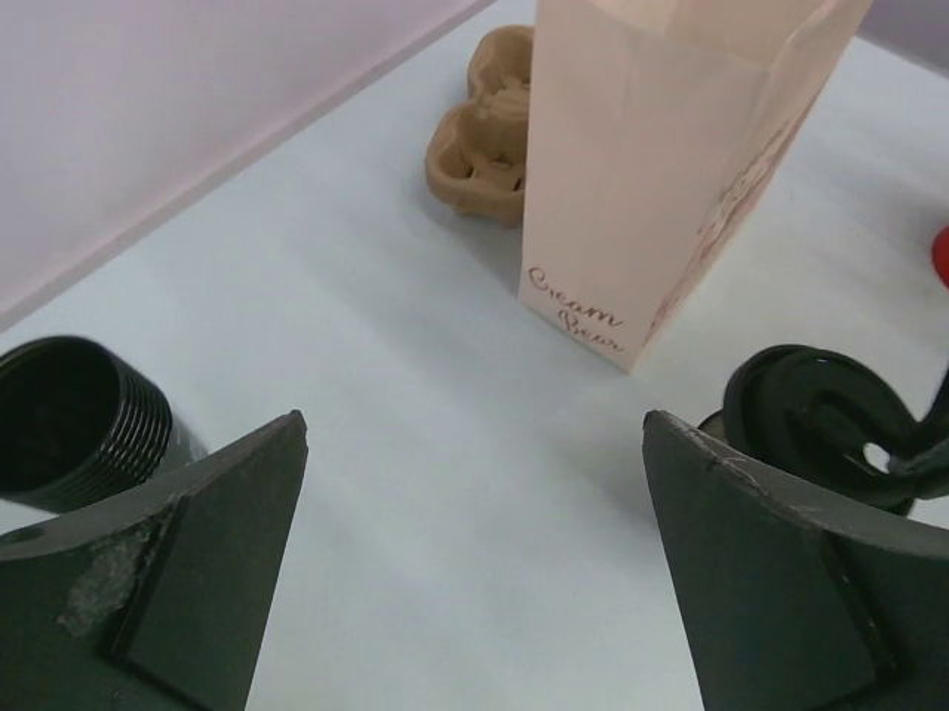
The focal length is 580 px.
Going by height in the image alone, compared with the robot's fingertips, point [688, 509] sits lower.
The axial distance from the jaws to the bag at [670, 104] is 16.6cm.
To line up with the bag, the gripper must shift right.
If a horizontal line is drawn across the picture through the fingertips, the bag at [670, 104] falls above it.
